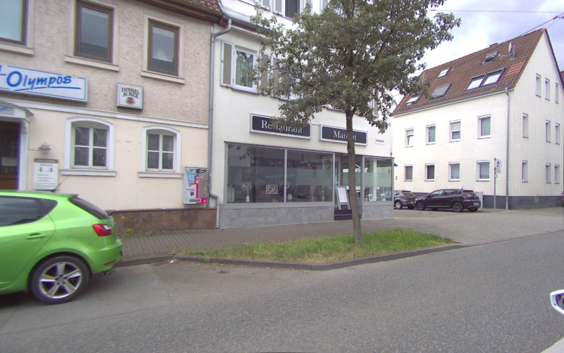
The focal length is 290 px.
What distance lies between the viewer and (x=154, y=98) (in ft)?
26.7

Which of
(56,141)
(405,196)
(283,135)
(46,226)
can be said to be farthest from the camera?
(405,196)

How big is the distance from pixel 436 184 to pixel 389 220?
45.4 ft

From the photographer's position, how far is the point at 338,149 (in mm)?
11630

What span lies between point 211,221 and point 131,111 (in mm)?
3672

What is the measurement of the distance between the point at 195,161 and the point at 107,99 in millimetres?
2707

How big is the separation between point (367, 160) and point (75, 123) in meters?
10.5

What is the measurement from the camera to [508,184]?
18.7 metres

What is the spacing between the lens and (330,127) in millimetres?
11395

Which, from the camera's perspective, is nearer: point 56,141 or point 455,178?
point 56,141

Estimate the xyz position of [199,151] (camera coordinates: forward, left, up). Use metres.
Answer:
(8.75, 2.55, 0.79)

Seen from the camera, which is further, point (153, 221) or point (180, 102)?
point (180, 102)

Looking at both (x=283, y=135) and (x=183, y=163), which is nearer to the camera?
(x=183, y=163)

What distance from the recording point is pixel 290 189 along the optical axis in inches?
447

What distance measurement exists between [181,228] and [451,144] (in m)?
21.0

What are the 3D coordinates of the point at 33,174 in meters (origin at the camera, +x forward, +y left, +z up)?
(6.74, 5.83, 0.09)

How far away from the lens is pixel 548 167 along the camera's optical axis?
71.2ft

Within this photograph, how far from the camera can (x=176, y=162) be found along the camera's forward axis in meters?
8.41

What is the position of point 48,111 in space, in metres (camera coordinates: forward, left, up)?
(6.92, 5.64, 1.55)

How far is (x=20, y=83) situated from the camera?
6.60 m

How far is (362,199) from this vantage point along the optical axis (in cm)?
1210

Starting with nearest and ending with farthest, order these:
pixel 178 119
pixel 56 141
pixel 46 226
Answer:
pixel 46 226 < pixel 56 141 < pixel 178 119

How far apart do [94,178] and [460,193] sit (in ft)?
61.3
